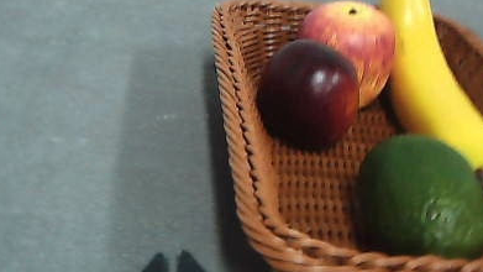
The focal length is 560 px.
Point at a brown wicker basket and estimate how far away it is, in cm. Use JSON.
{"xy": [263, 195], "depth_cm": 23.0}
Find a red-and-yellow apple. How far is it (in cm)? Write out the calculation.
Location: (350, 41)
Edges: (326, 3), (387, 79)
Span in pixels = √((387 - 326)² + (79 - 3)²) = 97 px
Actual span ≈ 6.7 cm
Distance from the camera = focal length × actual span / span in pixels = 560 × 6.7 / 97 = 38.7 cm
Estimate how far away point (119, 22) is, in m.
0.539
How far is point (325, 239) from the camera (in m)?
0.292
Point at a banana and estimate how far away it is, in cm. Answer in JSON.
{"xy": [430, 59], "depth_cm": 37.9}
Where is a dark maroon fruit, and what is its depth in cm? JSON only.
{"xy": [309, 93], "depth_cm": 33.1}
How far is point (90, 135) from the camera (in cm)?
37.1
